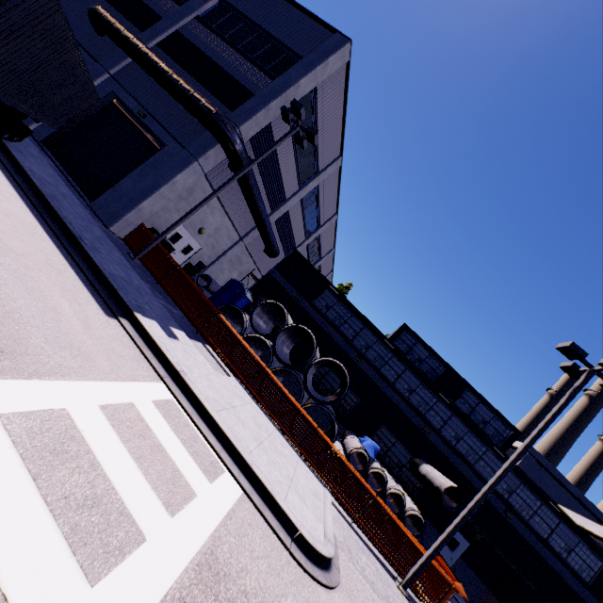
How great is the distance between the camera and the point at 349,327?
836 inches

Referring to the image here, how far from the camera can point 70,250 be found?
7867 mm

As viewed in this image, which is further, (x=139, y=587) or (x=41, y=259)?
(x=41, y=259)

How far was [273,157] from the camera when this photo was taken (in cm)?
1795

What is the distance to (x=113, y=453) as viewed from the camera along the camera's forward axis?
391 centimetres

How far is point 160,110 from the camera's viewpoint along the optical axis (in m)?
15.2

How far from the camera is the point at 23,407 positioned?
3318 millimetres

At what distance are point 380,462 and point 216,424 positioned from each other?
15095 millimetres

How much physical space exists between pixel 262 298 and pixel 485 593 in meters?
23.0

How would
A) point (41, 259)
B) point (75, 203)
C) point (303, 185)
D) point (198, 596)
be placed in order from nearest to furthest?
1. point (198, 596)
2. point (41, 259)
3. point (75, 203)
4. point (303, 185)

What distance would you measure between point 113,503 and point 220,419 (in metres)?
3.68

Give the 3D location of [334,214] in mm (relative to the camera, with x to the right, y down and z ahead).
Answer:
(3305, -8862, 30656)

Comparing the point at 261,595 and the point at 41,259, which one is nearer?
the point at 261,595

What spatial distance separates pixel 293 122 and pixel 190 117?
514cm

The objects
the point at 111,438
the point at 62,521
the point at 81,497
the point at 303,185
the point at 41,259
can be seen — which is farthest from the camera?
the point at 303,185

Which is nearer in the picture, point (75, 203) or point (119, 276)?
point (119, 276)

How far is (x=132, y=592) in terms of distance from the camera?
111 inches

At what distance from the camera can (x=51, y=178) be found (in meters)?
11.1

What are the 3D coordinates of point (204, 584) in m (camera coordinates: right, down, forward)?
(-1.14, 3.34, 3.56)

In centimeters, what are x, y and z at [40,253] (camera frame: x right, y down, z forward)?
(-560, -102, 648)

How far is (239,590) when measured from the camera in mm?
3951

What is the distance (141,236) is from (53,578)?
45.6 ft

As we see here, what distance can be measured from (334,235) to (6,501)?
34638mm
